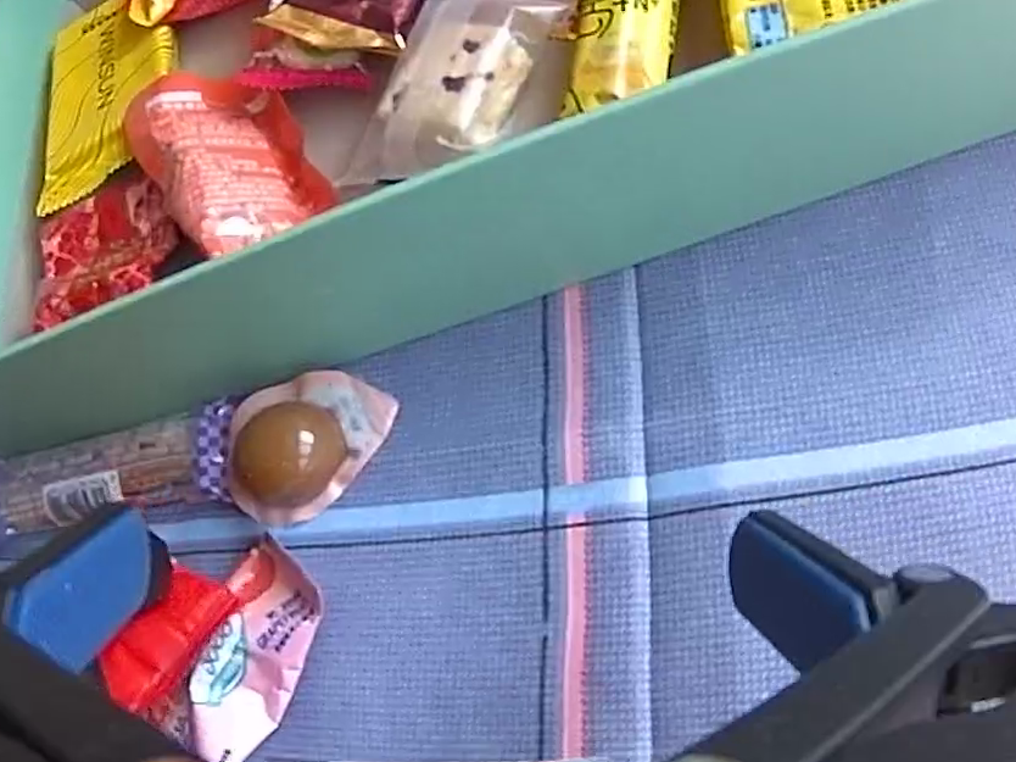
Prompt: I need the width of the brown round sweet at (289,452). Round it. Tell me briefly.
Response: Close to 1 in.

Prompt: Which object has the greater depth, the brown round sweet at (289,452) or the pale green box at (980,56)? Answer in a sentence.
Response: The brown round sweet is the farther one.

